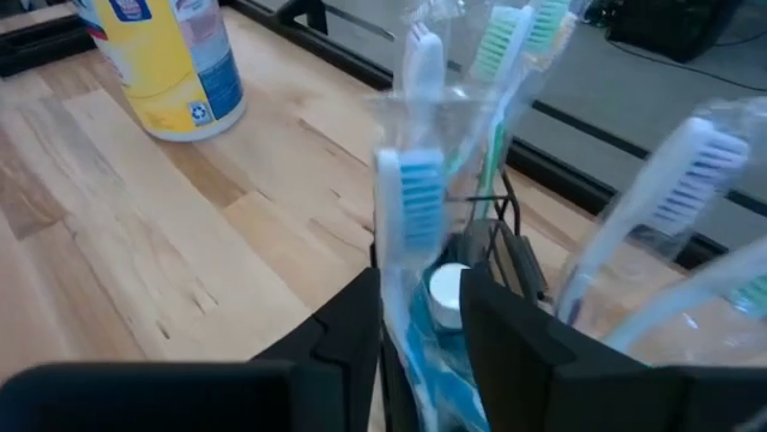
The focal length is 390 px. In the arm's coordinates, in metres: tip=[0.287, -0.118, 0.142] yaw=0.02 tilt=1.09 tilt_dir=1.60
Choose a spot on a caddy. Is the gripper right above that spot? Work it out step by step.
Caddy: at (509, 245)
Spot straight below the gripper: (405, 430)
Error right in the image: about 0.051 m
Error up in the image: about 0.061 m
Image right, in the arm's axes = (cos(yaw), sin(yaw)) = (cos(0.02), sin(0.02)) = (1.000, 0.020)
Image up, in the arm's axes = (-sin(yaw), cos(yaw)) = (-0.020, 1.000)
Move = error right * image right + error up * image up = 0.051 * (1.000, 0.020) + 0.061 * (-0.020, 1.000) = (0.050, 0.062) m
Target = tip + move = (0.287, -0.118) + (0.050, 0.062) = (0.337, -0.056) m
Distance to move = sqrt(0.050^2 + 0.062^2) = 0.080 m
Lined up (within 0.02 m)? 0.080 >= 0.02, so no
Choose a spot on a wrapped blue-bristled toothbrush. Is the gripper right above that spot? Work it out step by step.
Wrapped blue-bristled toothbrush: at (402, 197)
Spot straight below the gripper: (405, 430)
Error right in the image: about -0.006 m
Error up in the image: about 0.011 m
Image right, in the arm's axes = (cos(yaw), sin(yaw)) = (cos(0.02), sin(0.02)) = (1.000, 0.020)
Image up, in the arm's axes = (-sin(yaw), cos(yaw)) = (-0.020, 1.000)
Move = error right * image right + error up * image up = -0.006 * (1.000, 0.020) + 0.011 * (-0.020, 1.000) = (-0.006, 0.011) m
Target = tip + move = (0.287, -0.118) + (-0.006, 0.011) = (0.281, -0.107) m
Distance to move = sqrt((-0.006)^2 + 0.011^2) = 0.013 m
Lined up (within 0.02 m)? 0.013 < 0.02, so yes
